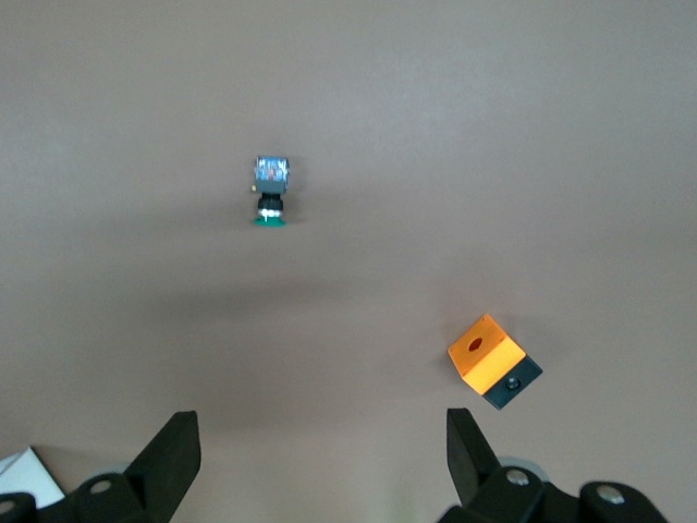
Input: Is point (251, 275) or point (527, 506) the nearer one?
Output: point (527, 506)
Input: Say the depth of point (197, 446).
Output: 15.9 cm
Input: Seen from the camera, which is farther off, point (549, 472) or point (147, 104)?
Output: point (549, 472)
